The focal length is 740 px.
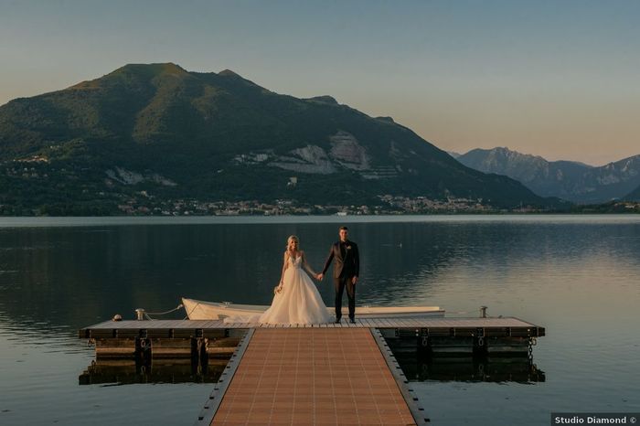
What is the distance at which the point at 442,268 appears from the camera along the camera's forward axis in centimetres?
7294

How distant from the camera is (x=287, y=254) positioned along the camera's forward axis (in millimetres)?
27719

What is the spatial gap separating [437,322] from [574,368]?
559cm

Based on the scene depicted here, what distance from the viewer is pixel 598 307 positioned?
152 ft

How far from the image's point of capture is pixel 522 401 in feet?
77.7

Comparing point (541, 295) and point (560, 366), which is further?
point (541, 295)

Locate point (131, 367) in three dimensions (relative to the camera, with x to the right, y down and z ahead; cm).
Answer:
(-726, 596, 2838)

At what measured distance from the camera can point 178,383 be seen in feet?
85.8

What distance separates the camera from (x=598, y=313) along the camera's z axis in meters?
43.8

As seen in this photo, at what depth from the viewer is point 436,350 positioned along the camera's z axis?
98.3ft

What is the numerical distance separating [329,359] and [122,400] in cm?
706

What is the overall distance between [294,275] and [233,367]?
22.4ft

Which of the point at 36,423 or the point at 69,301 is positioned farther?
the point at 69,301

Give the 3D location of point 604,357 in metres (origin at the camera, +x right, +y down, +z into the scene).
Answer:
(11.59, 5.90, 30.03)

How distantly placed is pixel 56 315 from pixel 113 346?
15.4 metres

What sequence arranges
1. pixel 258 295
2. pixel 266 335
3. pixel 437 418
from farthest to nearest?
1. pixel 258 295
2. pixel 266 335
3. pixel 437 418

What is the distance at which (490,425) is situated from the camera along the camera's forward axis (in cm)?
2105

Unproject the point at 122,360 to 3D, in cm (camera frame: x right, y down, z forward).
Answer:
(-779, 581, 2906)

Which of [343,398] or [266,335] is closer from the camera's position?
[343,398]

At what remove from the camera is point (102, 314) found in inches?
1741

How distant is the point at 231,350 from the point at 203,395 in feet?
14.2

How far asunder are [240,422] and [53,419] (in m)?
8.41

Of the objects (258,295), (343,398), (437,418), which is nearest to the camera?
(343,398)
